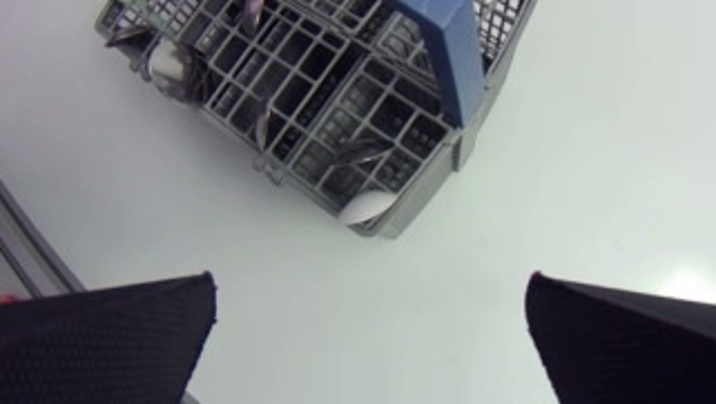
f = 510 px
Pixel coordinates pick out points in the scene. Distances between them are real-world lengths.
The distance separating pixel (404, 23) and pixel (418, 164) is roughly 3 inches.
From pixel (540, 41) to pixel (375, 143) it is 8 inches.
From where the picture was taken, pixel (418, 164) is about 9 inches away.
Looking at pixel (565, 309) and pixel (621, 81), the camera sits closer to pixel (565, 309).
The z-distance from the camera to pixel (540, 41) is 13 inches.
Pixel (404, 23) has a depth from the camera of 9 inches.
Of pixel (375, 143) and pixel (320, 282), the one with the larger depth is pixel (320, 282).
